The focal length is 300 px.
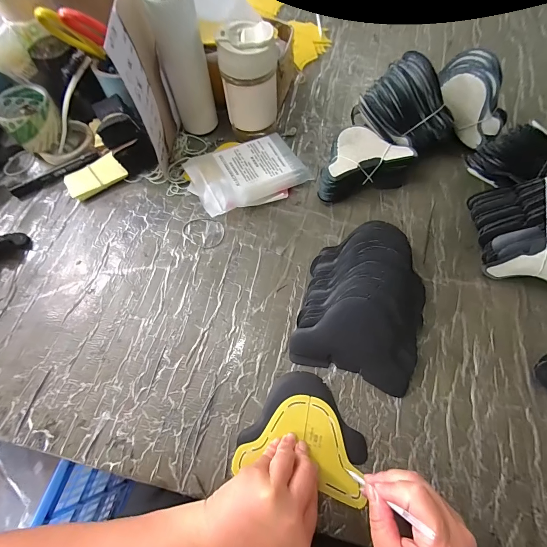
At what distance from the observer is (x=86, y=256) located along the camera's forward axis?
443 mm

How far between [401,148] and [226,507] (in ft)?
1.584

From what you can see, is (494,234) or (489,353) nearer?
(489,353)

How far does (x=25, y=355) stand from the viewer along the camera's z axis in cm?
38.0

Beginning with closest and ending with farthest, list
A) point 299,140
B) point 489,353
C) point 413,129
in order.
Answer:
1. point 489,353
2. point 413,129
3. point 299,140

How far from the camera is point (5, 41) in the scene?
461 millimetres

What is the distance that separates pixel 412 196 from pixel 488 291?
0.174 metres

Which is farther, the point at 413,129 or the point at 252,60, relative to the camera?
the point at 413,129

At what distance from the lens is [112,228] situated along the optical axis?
0.463 metres

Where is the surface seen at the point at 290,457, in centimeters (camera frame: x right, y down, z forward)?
(1.6, 17.0, 27.9)

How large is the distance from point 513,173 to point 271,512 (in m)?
0.495

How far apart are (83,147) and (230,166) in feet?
0.888

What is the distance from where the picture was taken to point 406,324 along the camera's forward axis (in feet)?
1.162

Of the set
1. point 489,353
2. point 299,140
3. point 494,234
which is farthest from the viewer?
point 299,140

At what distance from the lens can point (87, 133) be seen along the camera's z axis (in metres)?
0.536

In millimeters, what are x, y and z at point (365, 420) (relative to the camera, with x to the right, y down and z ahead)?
(102, 165, 337)

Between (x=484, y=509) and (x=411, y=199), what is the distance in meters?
0.384

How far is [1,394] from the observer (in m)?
0.359

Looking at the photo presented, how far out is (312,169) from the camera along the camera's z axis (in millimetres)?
497

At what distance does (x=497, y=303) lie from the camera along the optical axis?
1.272 feet

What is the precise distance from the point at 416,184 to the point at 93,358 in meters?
0.525

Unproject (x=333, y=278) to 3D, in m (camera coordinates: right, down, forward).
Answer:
(0.077, 0.006, 0.384)
